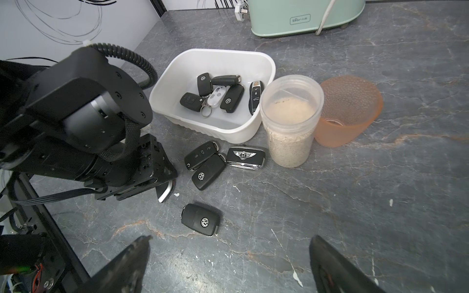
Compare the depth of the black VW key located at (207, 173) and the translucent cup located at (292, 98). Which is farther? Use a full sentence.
Comparing how far the black VW key located at (207, 173) and the translucent cup located at (292, 98) are from the camera, the farther is the black VW key.

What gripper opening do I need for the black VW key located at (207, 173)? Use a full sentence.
The breadth of the black VW key located at (207, 173) is about 0.03 m.

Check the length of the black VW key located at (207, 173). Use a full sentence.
Lengthwise, the black VW key located at (207, 173) comes in at around 0.07 m.

